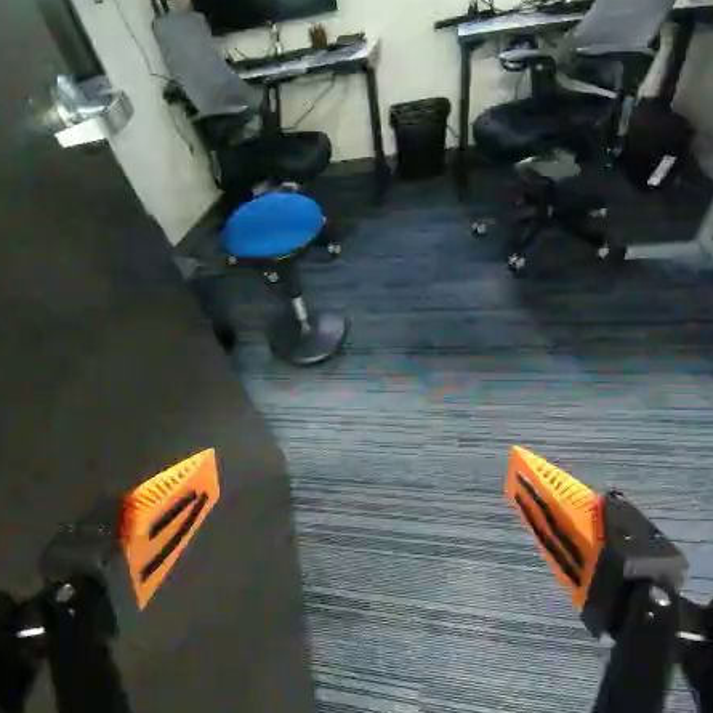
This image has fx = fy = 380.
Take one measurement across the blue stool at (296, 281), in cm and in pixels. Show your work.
Physical span: about 59.7 cm
Opposite edges: (257, 197), (332, 357)
Span in the image = sqrt((332 - 257)^2 + (357 - 197)^2) = 177 px
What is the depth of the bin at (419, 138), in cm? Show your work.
Physical span: about 30.5 cm
Opposite edges: (396, 138), (444, 138)
Span in the image = 444 - 396 = 48 px
Depth = focal length * physical span / span in the image = 380 * 30.5 / 48 = 241.5 cm
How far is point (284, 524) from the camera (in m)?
0.94
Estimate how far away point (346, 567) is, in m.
0.99
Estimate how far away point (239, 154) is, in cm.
179.6
